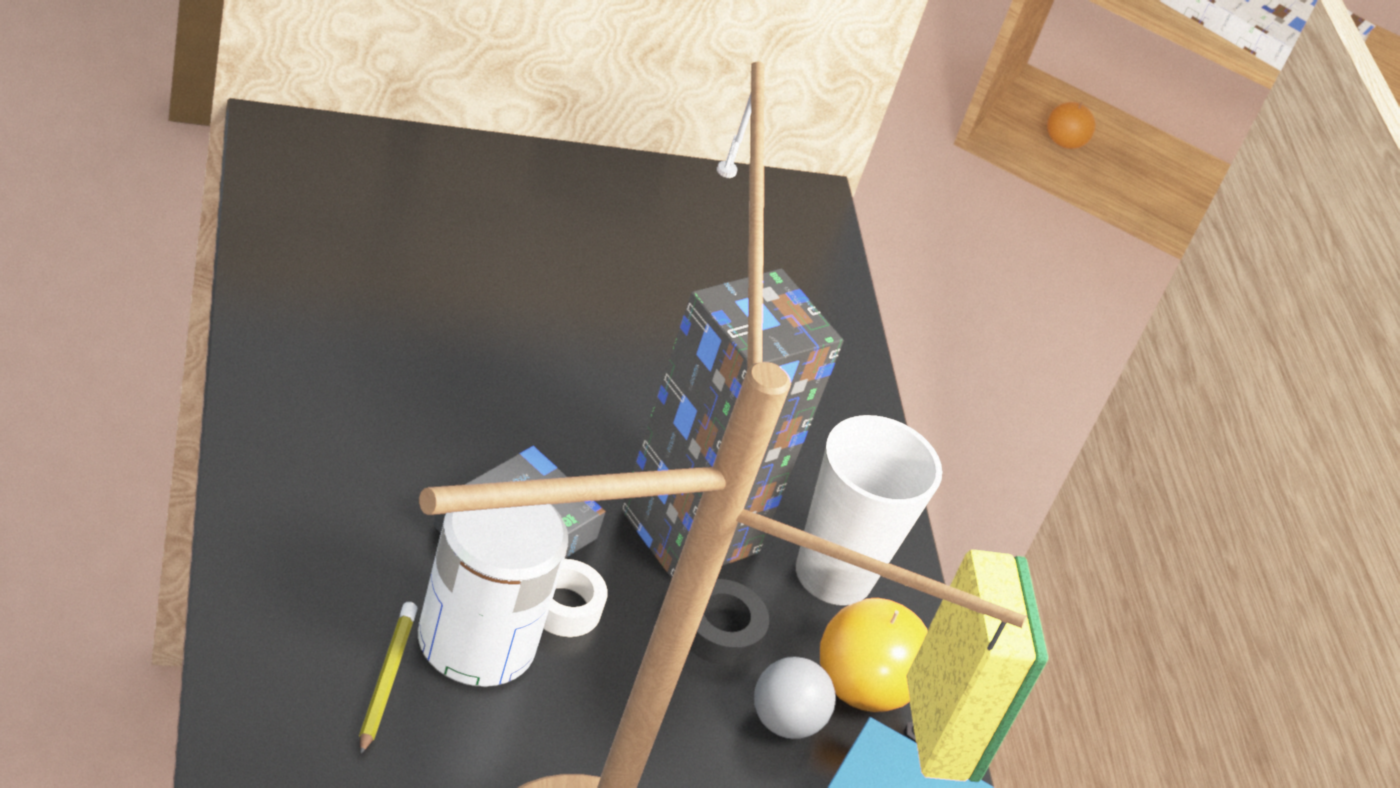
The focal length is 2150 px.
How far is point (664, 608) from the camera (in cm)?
106.8
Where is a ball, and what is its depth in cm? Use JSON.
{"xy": [794, 697], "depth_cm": 131.6}
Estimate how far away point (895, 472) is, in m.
1.426
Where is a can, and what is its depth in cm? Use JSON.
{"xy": [491, 592], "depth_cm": 125.4}
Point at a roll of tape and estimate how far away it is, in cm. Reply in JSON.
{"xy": [588, 590], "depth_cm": 138.3}
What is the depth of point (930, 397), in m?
2.710
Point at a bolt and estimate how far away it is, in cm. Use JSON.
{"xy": [728, 165], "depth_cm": 108.7}
